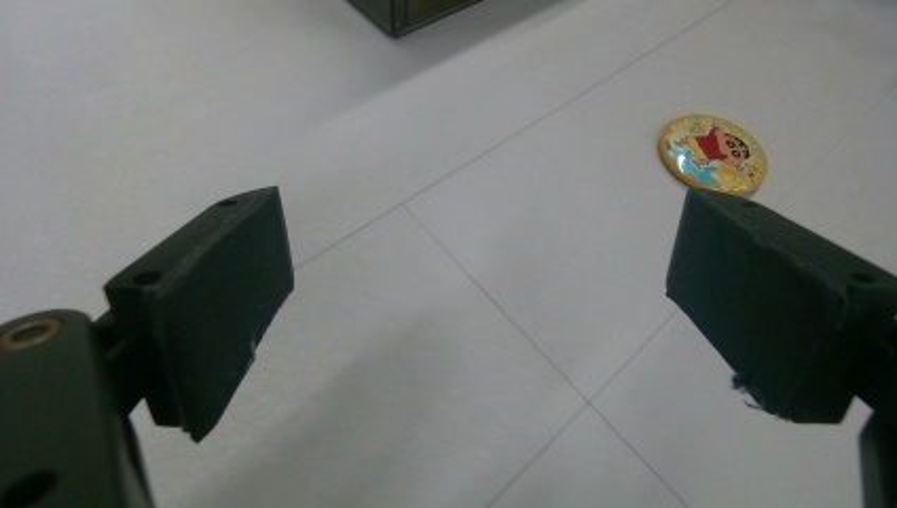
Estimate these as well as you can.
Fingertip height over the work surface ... 4.9 cm
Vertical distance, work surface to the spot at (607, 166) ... 0.0 cm
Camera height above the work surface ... 13.9 cm
